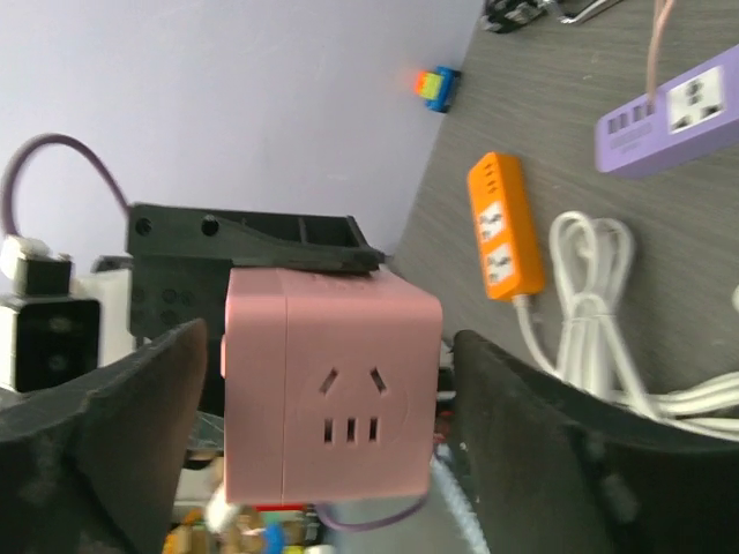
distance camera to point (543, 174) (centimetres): 50.7
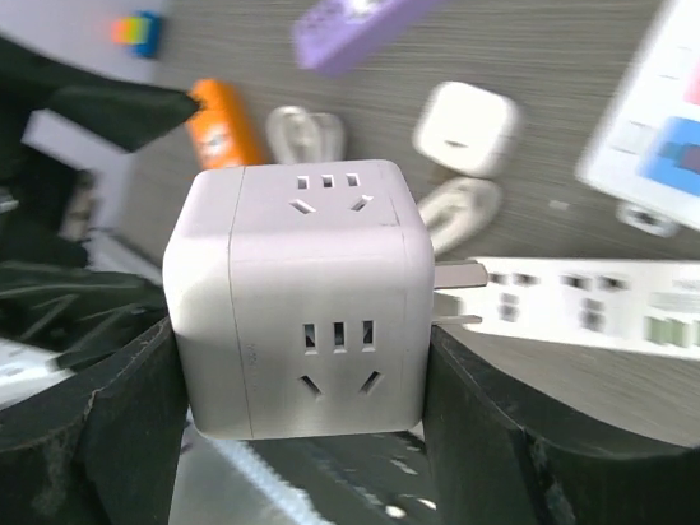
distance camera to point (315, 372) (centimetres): 12.5
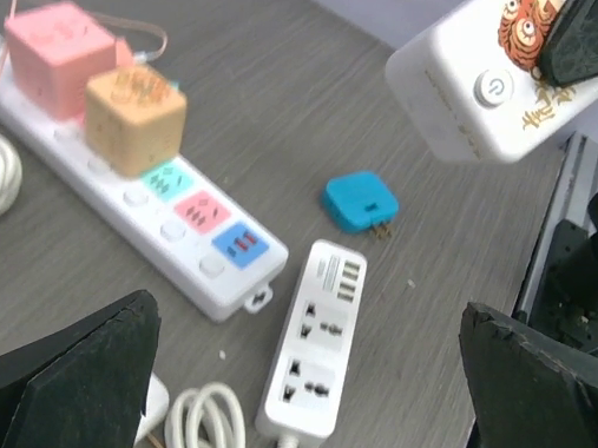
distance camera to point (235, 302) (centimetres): 37.3
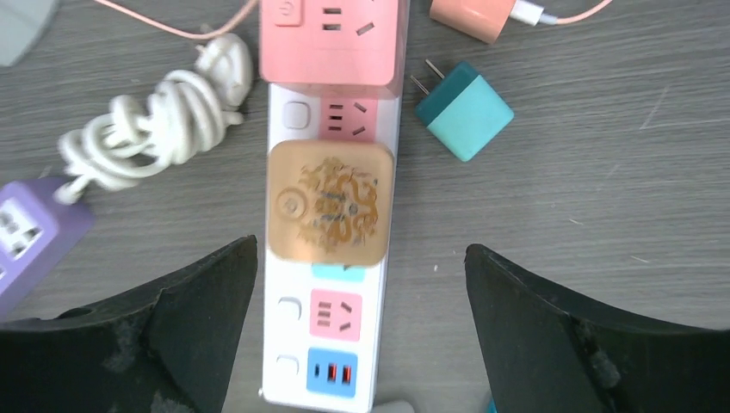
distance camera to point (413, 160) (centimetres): 24.8
